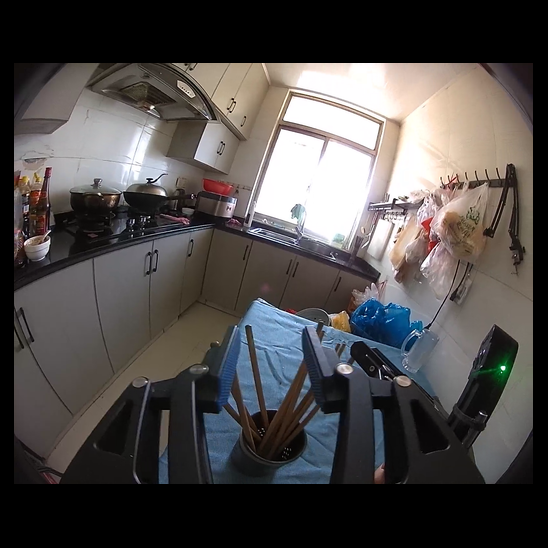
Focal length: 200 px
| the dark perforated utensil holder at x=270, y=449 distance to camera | 187 mm |
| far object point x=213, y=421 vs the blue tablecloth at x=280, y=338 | the blue tablecloth at x=280, y=338 |
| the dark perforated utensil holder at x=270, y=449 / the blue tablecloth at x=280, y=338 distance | 360 mm |
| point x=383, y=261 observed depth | 1483 mm |
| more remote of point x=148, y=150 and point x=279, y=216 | point x=279, y=216 |
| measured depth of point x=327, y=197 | 1945 mm |
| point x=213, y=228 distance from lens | 1574 mm |
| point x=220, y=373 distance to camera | 75 mm |
